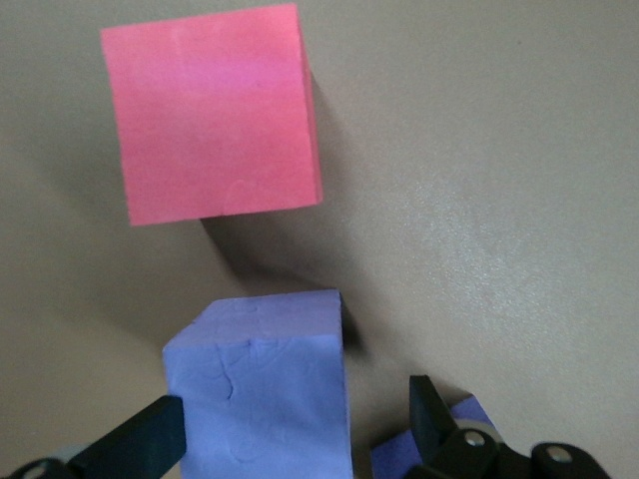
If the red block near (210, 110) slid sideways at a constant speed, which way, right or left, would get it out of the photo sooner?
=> Left.
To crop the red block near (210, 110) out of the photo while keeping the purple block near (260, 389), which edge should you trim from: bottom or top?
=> Top.
